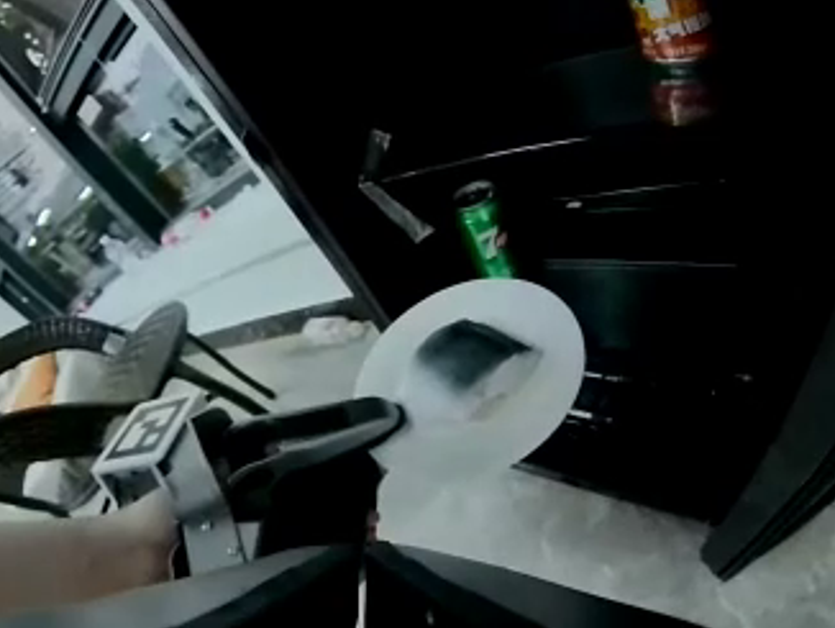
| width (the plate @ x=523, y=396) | 11 cm. |
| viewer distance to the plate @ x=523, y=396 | 20 cm. |
